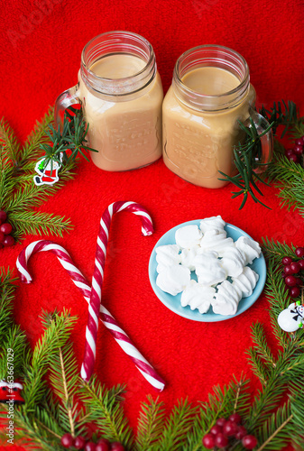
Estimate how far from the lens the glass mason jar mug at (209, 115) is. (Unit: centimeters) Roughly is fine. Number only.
65
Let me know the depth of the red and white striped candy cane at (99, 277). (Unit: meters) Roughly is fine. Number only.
0.65
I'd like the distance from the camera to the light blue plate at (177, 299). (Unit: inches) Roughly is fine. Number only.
25
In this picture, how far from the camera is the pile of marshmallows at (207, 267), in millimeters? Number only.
630
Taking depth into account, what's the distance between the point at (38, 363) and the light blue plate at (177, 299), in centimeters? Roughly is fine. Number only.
13
